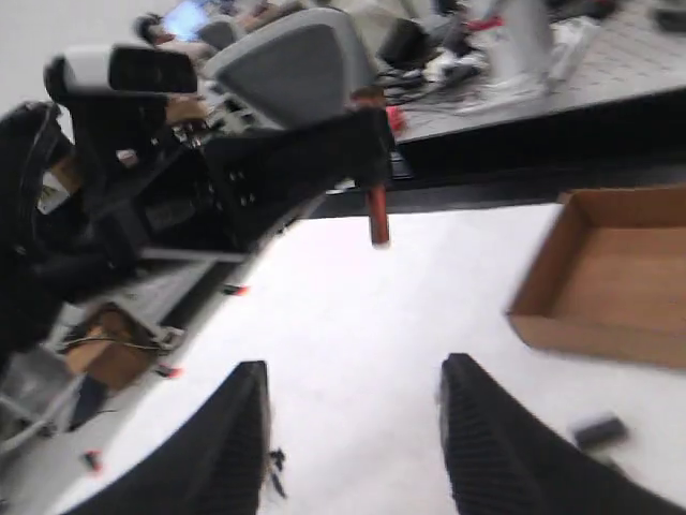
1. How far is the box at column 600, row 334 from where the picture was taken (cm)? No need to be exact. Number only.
40
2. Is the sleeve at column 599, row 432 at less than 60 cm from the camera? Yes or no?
yes
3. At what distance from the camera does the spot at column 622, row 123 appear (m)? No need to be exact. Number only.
0.59
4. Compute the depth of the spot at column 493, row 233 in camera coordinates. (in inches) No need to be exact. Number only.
24
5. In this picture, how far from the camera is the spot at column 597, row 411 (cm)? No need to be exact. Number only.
40
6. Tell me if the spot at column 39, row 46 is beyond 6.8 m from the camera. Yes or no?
no
